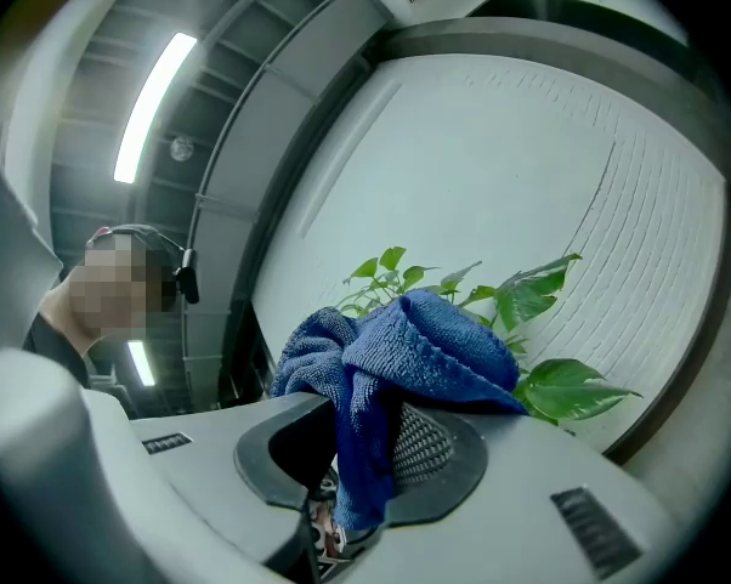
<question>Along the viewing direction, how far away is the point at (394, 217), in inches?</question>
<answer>44.2 inches</answer>
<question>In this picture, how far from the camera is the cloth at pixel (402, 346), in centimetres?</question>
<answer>7.9 centimetres</answer>
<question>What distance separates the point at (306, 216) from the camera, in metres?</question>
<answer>1.620 metres</answer>
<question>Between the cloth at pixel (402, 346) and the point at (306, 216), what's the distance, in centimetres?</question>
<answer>180.0 centimetres</answer>
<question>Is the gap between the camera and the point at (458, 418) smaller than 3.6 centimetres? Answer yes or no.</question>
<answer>No</answer>
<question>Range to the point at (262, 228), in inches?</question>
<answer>83.7 inches</answer>
